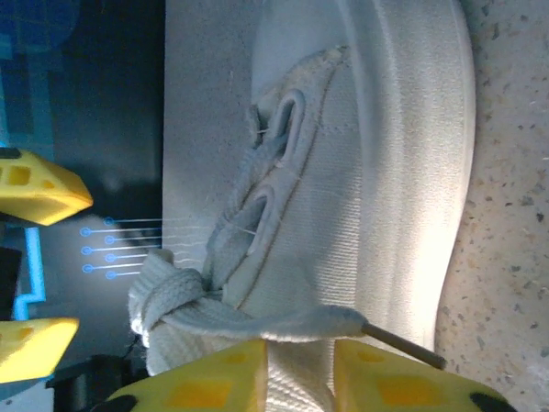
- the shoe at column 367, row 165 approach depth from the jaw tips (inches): 1
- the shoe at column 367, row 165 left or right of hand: right
